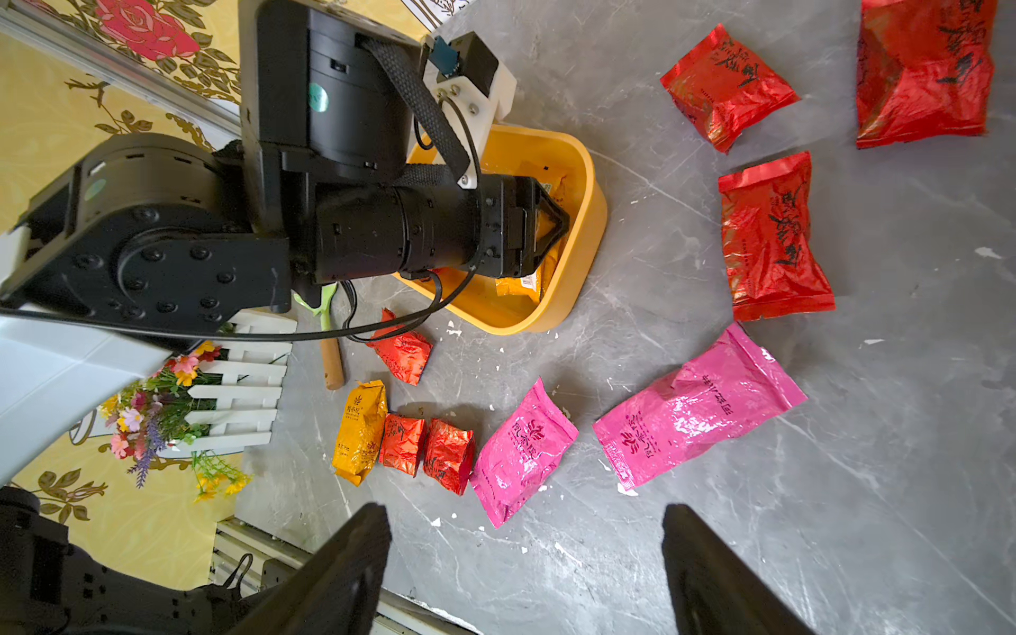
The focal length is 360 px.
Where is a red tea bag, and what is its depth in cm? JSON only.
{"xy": [725, 89], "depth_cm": 26.0}
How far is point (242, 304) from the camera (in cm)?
17.6
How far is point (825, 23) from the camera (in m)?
0.262
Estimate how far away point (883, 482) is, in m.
0.208
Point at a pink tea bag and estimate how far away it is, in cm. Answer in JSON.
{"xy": [732, 389], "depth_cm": 22.0}
